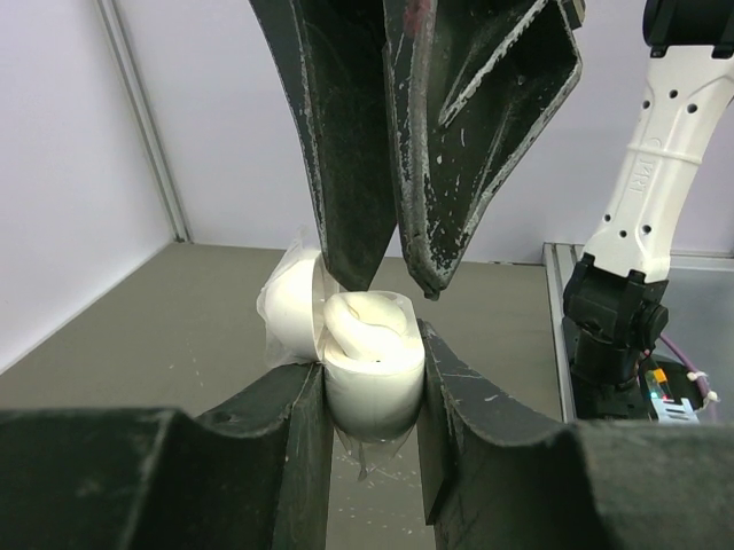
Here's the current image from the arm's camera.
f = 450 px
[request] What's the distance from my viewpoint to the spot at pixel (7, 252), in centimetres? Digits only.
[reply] 61.7
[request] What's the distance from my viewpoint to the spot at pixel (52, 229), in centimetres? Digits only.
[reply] 67.7
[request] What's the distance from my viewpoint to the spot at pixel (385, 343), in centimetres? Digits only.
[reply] 10.2
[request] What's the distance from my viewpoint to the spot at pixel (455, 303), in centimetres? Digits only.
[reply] 65.5
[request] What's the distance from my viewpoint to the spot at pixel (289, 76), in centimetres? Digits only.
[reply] 11.9
